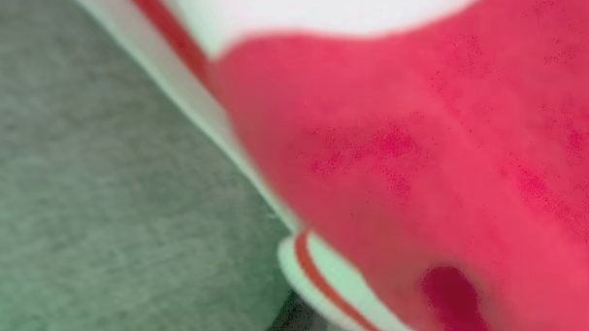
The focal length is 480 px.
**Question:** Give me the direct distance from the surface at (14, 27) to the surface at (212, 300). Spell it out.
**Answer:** five centimetres

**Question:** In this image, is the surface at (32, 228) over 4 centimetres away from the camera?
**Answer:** yes

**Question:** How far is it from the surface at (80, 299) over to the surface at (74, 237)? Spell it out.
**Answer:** one centimetre

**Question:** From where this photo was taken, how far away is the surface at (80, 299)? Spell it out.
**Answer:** nine centimetres

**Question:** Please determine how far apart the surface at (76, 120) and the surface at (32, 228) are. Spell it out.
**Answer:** two centimetres

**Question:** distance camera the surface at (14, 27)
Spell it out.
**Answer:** eight centimetres

